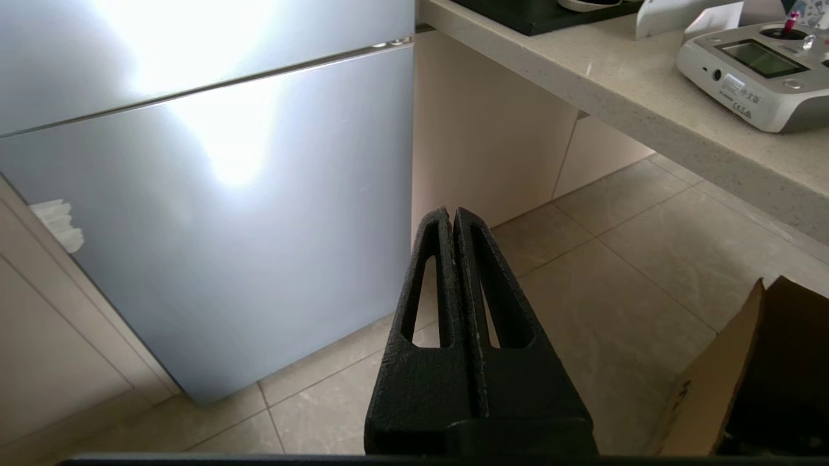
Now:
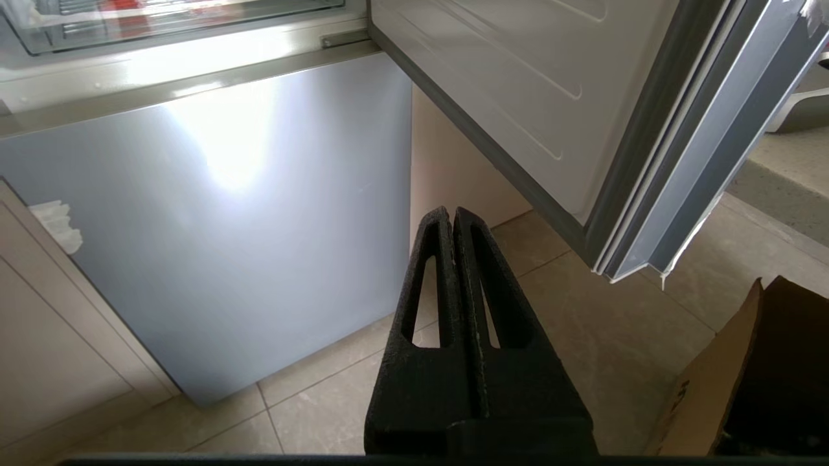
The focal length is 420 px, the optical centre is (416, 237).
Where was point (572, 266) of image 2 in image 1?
[573, 265]
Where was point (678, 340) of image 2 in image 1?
[679, 340]
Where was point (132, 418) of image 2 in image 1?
[133, 417]
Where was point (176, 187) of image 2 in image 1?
[178, 186]
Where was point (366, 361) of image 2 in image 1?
[367, 360]
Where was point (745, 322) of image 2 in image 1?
[747, 323]
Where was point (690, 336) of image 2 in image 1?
[691, 336]
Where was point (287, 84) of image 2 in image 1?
[289, 83]
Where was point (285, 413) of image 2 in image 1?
[286, 412]
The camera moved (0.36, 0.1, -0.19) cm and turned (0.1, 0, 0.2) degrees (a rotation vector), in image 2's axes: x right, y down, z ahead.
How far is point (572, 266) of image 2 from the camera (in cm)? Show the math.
In image 1: (573, 265)
Lens distortion: small
With the camera's turn undone = (573, 265) rotated by (-0.1, 0, -0.2) degrees = (573, 265)
Disparity in x = 573 - 572 = 1 px, too small to triangulate
Depth ≈ 143.0 cm
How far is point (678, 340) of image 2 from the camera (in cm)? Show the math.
In image 1: (679, 340)
Lens distortion: small
With the camera's turn undone = (679, 340) rotated by (-0.1, 0, -0.2) degrees = (679, 340)
Disparity in x = 679 - 678 = 1 px, too small to triangulate
Depth ≈ 123.9 cm
